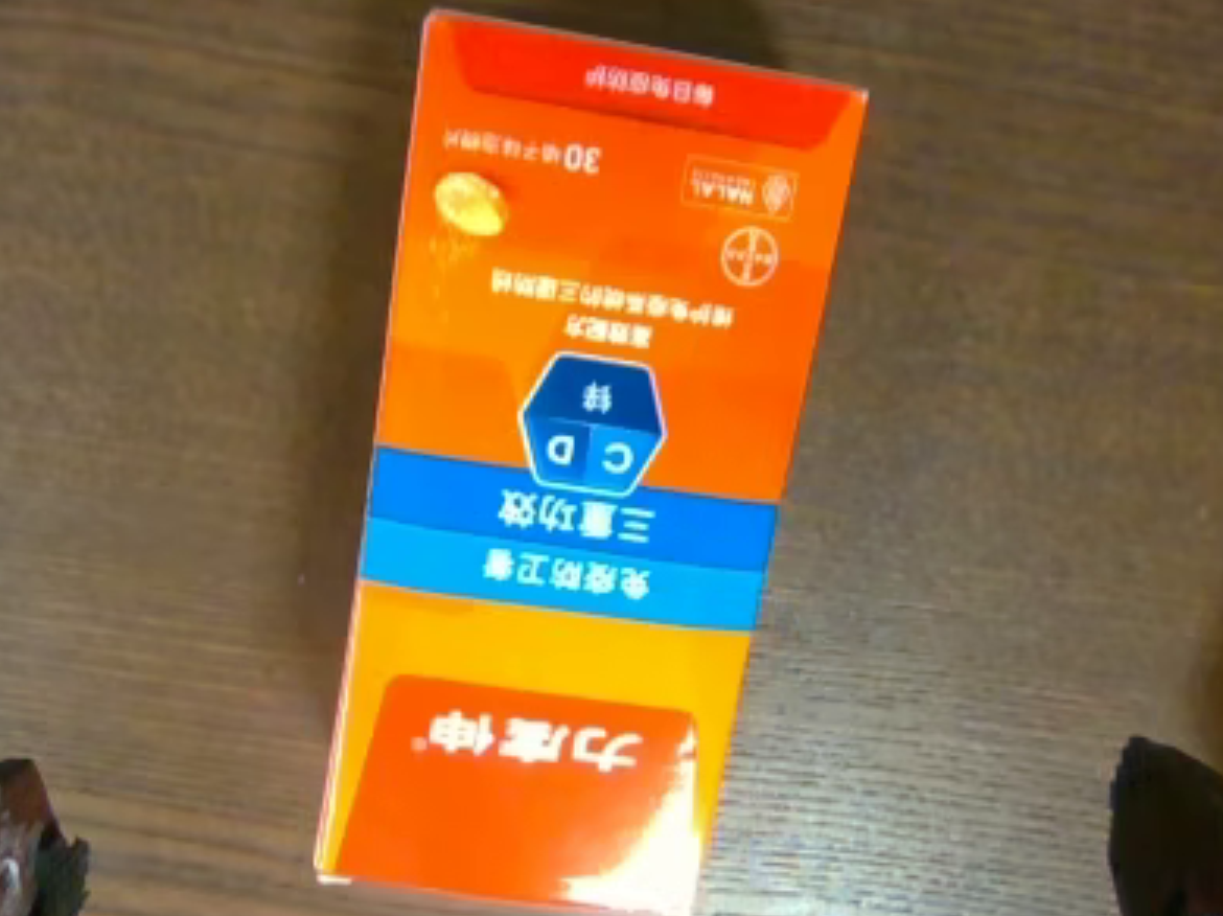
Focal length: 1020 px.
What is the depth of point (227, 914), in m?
0.219
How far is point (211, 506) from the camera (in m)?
0.202
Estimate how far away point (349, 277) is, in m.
0.195
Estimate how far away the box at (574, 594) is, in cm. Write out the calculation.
True span ≈ 14.2 cm
Opposite edges: (535, 900), (646, 51)
Apparent span = √((646 - 535)² + (900 - 51)²) = 856 px
Depth = focal length × true span / apparent span = 1020 × 14.2 / 856 = 16.9 cm
